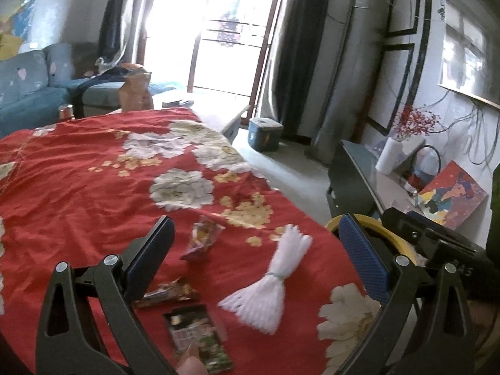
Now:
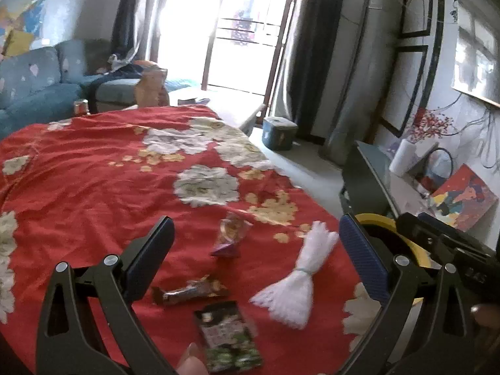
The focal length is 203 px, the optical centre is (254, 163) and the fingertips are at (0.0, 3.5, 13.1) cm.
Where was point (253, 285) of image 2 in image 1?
[224, 289]
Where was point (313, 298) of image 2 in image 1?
[284, 303]
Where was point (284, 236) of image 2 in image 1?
[257, 240]
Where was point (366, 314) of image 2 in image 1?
[343, 319]
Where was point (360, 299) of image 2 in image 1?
[337, 304]
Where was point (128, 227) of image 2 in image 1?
[105, 232]
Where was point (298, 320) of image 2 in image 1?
[267, 326]
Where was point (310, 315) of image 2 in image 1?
[280, 320]
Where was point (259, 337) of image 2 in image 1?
[228, 341]
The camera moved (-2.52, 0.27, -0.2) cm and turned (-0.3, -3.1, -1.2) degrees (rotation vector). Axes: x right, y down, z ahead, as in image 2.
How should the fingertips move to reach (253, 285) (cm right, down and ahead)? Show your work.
Match in image 1: (224, 289)
Lens distortion: too large to triangulate
Depth ≈ 20.0 cm
Right of the camera ≈ 0.0 cm
Down from the camera ≈ 13.8 cm
From the fingertips = (right, down, depth) - fingertips = (0.0, 13.8, 20.0) - (0.0, 3.5, 13.1) = (0.0, 10.3, 6.9) cm
Between the fingers? no
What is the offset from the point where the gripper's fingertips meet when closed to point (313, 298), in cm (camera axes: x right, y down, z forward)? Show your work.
Match in image 1: (284, 303)
Lens distortion: too large to triangulate
Depth ≈ 18.8 cm
Right of the camera ≈ 6.8 cm
Down from the camera ≈ 15.5 cm
From the fingertips = (right, down, depth) - fingertips = (6.8, 15.5, 18.8) - (0.0, 3.5, 13.1) = (6.8, 12.0, 5.7) cm
Between the fingers? no
